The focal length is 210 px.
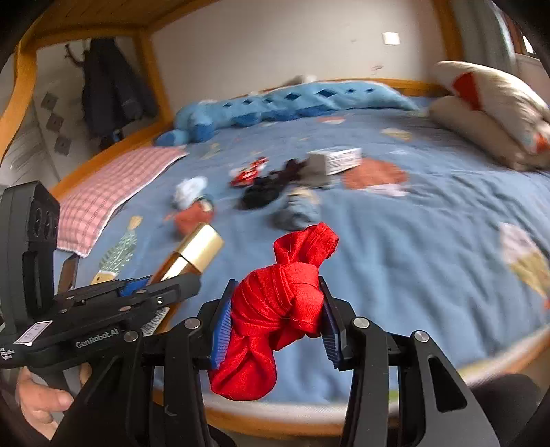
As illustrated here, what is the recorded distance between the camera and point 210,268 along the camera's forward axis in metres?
0.269

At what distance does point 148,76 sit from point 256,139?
100.4cm

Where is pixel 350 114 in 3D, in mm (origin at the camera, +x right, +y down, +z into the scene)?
(369, -560, 858)

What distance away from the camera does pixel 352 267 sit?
222 millimetres

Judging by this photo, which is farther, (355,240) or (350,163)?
(350,163)

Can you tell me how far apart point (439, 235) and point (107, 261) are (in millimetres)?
577

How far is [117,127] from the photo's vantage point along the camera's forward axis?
87.0cm

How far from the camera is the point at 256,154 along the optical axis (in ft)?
2.086

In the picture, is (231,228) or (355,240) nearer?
(355,240)

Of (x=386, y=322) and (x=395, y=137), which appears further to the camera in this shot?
(x=395, y=137)

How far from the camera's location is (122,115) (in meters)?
0.841

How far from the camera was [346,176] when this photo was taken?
1.281 feet

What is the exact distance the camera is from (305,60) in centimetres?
93.1

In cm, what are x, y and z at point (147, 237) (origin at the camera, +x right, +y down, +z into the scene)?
(-25.6, 1.2, 37.3)

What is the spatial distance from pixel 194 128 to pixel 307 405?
3.894 ft

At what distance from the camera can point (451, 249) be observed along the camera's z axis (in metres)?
0.196

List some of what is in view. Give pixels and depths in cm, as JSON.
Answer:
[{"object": "white carton", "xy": [339, 159], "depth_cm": 35.7}]

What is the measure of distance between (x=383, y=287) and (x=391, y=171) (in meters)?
0.279
